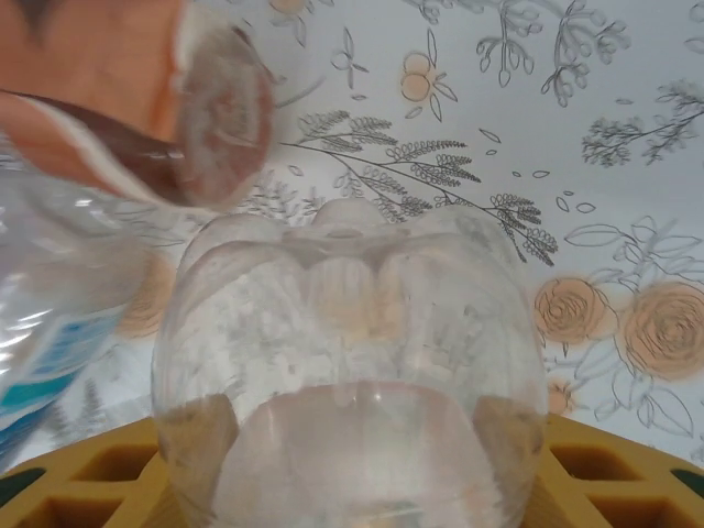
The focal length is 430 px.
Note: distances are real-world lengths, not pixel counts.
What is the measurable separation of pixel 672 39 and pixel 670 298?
95 millimetres

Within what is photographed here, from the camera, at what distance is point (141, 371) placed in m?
0.181

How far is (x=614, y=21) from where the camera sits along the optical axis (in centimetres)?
15.4

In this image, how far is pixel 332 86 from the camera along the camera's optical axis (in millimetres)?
162

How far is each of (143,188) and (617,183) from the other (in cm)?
16.2

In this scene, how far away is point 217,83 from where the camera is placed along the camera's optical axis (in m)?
0.113

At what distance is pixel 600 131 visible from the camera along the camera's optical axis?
0.523ft

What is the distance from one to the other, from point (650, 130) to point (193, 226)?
177mm

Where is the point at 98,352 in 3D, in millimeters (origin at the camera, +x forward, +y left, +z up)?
(181, 107, -38)

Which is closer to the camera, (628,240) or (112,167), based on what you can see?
(112,167)

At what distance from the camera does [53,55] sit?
0.353 feet

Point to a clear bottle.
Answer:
[352,330]

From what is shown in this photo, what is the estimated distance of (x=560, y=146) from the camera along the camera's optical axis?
0.528ft

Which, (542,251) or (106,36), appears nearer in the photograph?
(106,36)

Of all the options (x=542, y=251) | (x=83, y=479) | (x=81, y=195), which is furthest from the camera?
(x=542, y=251)

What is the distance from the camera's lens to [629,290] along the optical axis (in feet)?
0.547

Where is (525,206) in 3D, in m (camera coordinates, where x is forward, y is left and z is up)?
(0.164, -0.065, 0.022)

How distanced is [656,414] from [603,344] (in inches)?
1.45
